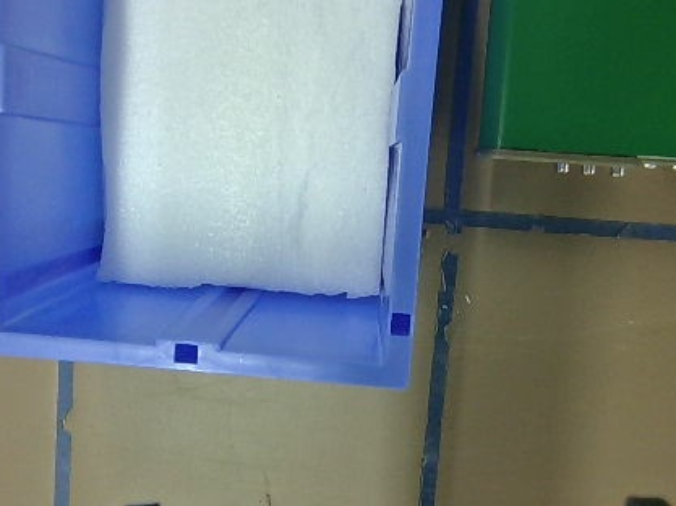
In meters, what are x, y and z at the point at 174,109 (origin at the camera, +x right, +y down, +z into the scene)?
(-0.094, -0.082, 0.429)

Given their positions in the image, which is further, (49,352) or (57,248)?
(57,248)

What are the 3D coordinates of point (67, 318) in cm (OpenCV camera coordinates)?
(-13.5, 3.3, 37.3)

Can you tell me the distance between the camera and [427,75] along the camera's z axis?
1.043ft

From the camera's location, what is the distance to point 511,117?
15.08 inches

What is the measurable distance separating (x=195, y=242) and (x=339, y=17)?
0.152 metres

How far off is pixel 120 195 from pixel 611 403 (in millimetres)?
327

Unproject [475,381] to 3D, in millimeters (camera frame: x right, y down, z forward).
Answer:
(87, 81, 476)

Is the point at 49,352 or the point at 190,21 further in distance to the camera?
the point at 190,21

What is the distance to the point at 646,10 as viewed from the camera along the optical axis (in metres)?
0.374

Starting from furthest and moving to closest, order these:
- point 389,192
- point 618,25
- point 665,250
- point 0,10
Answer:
point 665,250 > point 389,192 > point 618,25 > point 0,10

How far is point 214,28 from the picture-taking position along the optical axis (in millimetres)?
423

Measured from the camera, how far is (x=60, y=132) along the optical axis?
15.35 inches

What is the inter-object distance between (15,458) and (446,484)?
0.284 meters

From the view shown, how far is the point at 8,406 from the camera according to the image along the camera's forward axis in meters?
0.491

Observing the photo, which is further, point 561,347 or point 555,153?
point 561,347

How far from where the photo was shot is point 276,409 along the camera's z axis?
483 mm

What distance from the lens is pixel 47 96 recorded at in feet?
1.220

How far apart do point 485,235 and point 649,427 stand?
0.160m

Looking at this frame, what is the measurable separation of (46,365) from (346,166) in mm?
237

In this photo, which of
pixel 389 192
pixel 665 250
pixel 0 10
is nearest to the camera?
pixel 0 10

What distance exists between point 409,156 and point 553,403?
230 millimetres

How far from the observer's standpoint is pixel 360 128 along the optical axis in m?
0.426
